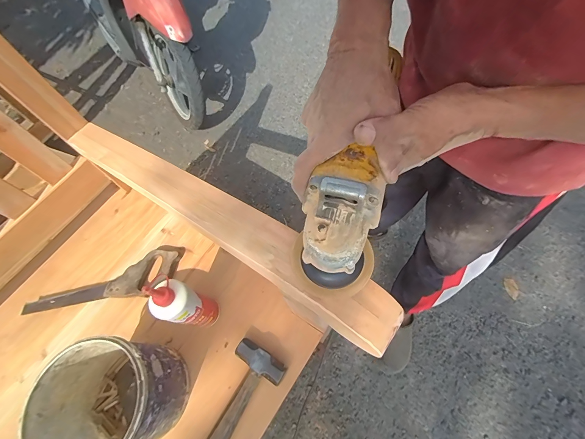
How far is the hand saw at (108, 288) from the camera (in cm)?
66.1
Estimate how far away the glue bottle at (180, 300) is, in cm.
54.1
